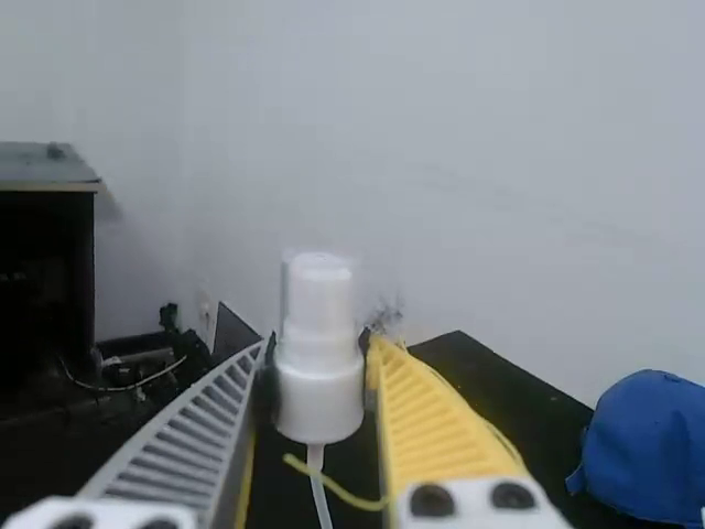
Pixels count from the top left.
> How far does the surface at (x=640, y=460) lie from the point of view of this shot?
Somewhere near 47.2 cm.
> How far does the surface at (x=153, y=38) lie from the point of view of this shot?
Somewhere near 146.3 cm.
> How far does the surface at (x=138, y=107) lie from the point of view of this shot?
Somewhere near 152.2 cm.
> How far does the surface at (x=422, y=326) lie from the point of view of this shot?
Somewhere near 84.4 cm.
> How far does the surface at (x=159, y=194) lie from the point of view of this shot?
Somewhere near 161.7 cm.
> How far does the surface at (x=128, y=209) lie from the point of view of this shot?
Somewhere near 161.4 cm.
